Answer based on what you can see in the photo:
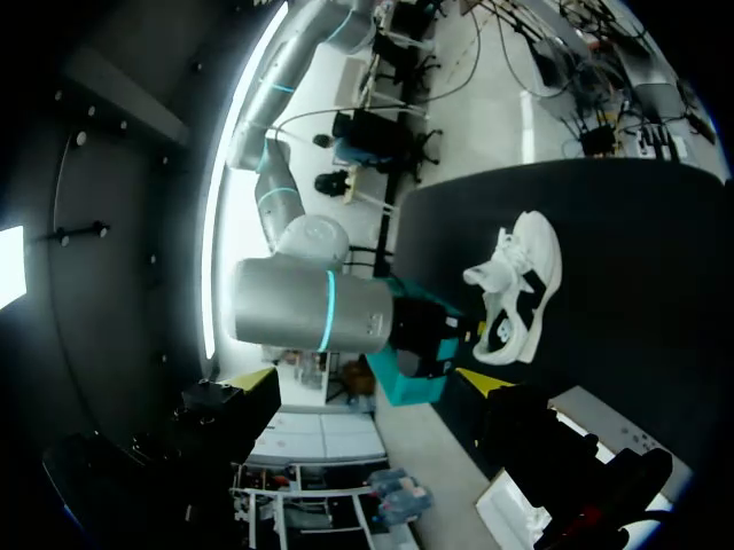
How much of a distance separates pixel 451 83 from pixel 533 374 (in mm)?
2863

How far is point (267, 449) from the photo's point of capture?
2.266 m

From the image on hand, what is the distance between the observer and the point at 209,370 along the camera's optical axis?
9.992 ft

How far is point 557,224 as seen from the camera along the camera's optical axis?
337mm

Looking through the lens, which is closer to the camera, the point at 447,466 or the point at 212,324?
the point at 447,466

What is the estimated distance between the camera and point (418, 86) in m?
2.624

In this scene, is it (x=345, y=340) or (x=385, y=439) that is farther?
(x=385, y=439)

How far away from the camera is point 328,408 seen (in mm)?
3221

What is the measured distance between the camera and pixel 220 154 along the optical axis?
2297mm

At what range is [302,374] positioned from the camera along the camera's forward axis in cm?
351.8

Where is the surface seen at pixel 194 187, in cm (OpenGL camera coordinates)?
(-227.5, 124.0, -238.3)

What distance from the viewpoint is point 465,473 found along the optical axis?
1.278m

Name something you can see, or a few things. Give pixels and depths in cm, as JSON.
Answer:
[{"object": "table shoe", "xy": [518, 288], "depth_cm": 34.3}]

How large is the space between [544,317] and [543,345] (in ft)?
0.169

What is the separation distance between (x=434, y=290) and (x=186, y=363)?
3.930 m

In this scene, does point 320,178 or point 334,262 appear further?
point 320,178

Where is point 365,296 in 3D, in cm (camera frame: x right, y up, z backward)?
(-0.4, -1.5, -26.5)

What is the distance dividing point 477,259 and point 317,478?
3.313 metres
